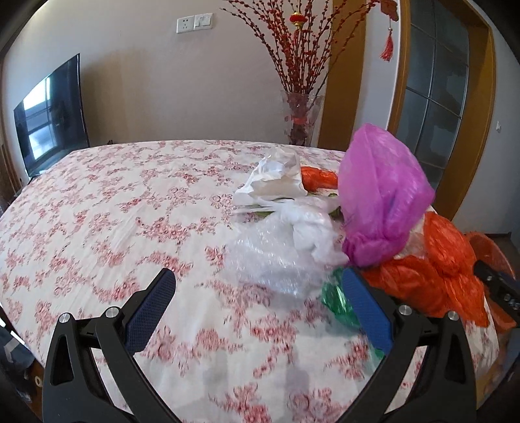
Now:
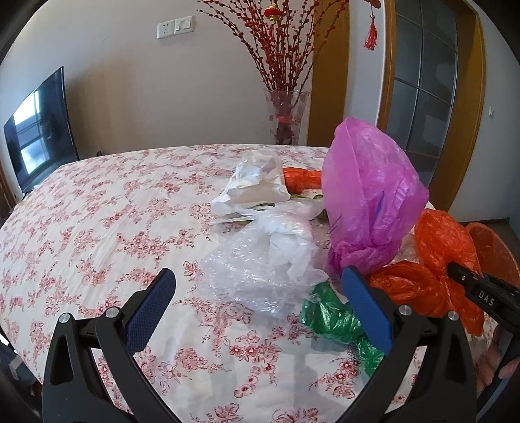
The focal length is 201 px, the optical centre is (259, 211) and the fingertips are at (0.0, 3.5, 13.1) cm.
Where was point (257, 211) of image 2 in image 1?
[278, 204]
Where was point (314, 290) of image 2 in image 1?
[333, 274]
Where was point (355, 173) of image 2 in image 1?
[371, 172]
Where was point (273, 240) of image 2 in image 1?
[297, 228]
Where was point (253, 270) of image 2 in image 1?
[278, 253]
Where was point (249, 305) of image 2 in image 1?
[272, 287]
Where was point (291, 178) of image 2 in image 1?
[308, 176]
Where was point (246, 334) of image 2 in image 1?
[266, 316]
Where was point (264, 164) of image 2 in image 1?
[287, 161]
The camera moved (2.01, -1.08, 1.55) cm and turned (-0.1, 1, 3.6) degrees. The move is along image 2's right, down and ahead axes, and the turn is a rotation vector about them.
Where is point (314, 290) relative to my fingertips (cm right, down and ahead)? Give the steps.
In image 1: (333, 274)
Lens distortion: small
With the camera's turn undone = (333, 274) rotated by (0.1, -1, -3.6) degrees = (333, 269)
Parallax in y = 269 − 290 = -21 px
Pixels from centre = 269 − 211 = 58 px
Depth = (focal length × move down − pixels from centre × move ahead) ÷ parallax = (201 × (-1.08) − 58 × 1.55) ÷ (-21) = (-217.08 − 89.9) ÷ (-21) = -306.98 ÷ (-21) = 14.6 cm
Right of the camera ≈ 4.4 cm
Down from the camera ≈ 6.3 cm
Offset = (right, down, depth) − fingertips = (4.4, 6.3, 14.6) − (0.0, 3.5, 13.1) = (4.4, 2.8, 1.5) cm
Between the fingers? no
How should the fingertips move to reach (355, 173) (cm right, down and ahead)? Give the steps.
In image 1: (371, 172)
Lens distortion: too large to triangulate
Depth by eye ≈ 14.5 cm
Right of the camera ≈ 7.6 cm
Down from the camera ≈ -3.0 cm
Offset = (right, down, depth) − fingertips = (7.6, -3.0, 14.5) − (0.0, 3.5, 13.1) = (7.6, -6.5, 1.4) cm
Between the fingers? no
